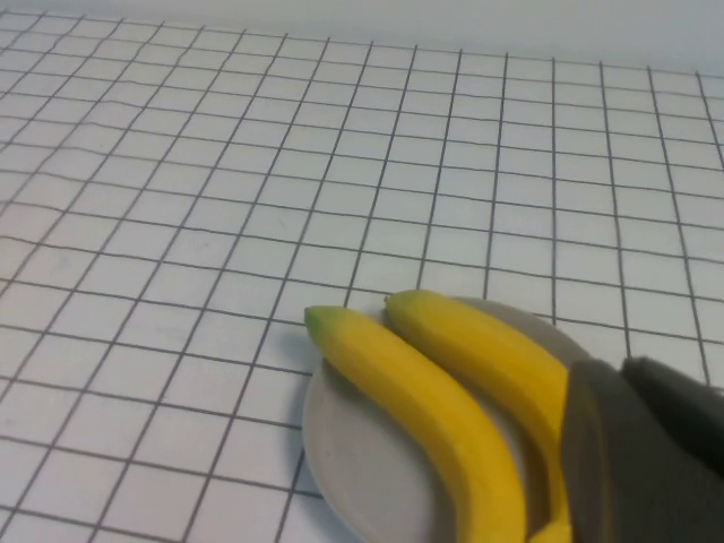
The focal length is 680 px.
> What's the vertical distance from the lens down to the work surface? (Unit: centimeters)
36.1
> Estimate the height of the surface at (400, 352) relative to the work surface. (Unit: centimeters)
4.1
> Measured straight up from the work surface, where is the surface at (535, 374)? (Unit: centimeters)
4.3
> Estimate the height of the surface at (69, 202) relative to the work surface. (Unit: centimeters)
0.0
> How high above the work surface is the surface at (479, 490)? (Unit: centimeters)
3.6
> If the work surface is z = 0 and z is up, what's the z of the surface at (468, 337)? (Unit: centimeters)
4.0
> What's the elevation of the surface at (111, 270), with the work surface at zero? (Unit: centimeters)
0.0
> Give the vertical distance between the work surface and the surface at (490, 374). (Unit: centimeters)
3.2
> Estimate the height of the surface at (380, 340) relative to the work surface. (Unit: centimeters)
4.3
